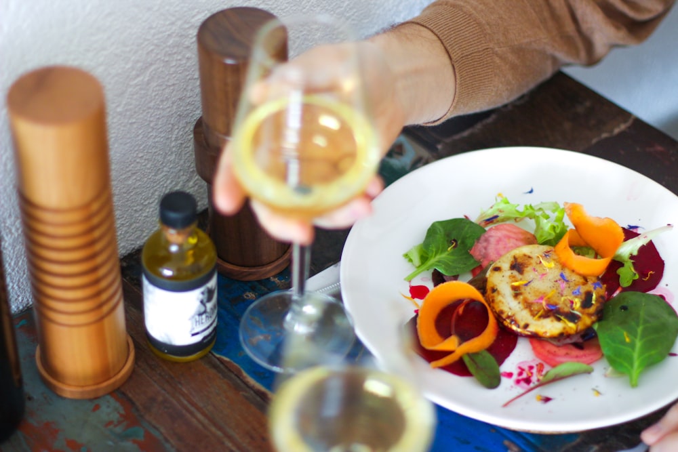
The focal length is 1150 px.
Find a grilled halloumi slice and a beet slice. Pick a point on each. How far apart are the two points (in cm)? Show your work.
Grilled halloumi slice: at (542, 293), depth ≈ 78.0 cm
Beet slice: at (465, 333), depth ≈ 76.2 cm
Difference across the image ≈ 6.0 cm
Depth difference = 78.0 - 76.2 = 1.8 cm
Distance = sqrt(difference across the image^2 + depth difference^2) = sqrt(6.0^2 + 1.8^2) = 6.3 cm
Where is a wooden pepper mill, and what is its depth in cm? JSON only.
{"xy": [70, 232], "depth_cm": 64.6}
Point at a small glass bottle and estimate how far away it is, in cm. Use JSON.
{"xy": [179, 283], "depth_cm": 70.0}
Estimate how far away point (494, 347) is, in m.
0.770
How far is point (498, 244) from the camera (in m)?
0.824
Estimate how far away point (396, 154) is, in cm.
94.3
